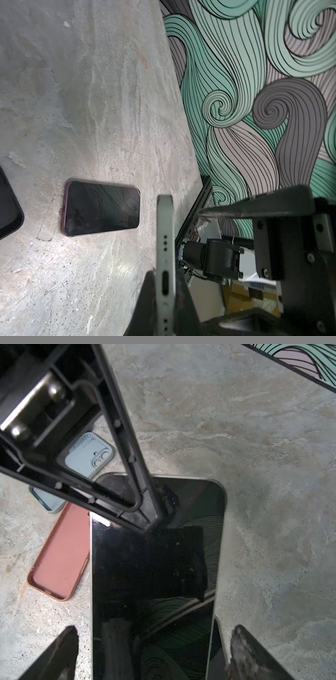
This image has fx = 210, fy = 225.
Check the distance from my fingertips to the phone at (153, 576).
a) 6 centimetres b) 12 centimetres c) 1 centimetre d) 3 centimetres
d
